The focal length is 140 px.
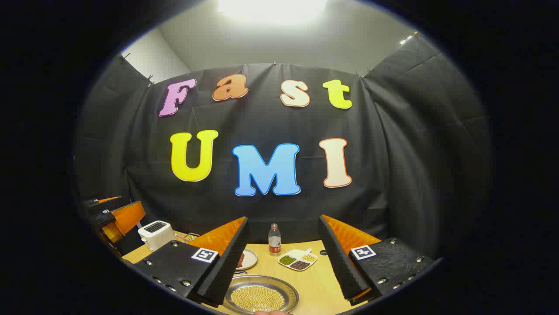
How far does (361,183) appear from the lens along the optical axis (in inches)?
28.11

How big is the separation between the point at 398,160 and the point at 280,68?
3.479ft

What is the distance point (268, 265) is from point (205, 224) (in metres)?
0.447

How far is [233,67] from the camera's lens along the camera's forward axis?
793mm

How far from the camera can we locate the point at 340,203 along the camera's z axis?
2.308ft

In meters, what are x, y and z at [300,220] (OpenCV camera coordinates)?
(0.110, 0.366, 0.695)

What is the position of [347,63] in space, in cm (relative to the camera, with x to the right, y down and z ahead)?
(64.4, -105.9, 91.1)

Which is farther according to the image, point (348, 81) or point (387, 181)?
point (348, 81)

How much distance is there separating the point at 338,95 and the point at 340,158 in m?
0.504

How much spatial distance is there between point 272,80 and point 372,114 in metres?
0.729

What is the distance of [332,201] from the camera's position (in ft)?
2.319

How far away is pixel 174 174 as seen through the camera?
646mm

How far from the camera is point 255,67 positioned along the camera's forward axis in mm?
813

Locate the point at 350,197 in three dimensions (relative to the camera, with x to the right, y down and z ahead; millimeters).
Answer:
(401, 240, 706)

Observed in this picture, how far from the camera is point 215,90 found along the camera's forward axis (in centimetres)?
75.8

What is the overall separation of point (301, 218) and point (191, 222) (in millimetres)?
657

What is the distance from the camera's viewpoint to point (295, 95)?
801 mm

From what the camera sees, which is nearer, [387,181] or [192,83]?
[387,181]

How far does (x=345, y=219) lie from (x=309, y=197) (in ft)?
0.926

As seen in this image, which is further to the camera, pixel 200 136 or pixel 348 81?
pixel 348 81

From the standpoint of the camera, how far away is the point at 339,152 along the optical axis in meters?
0.743
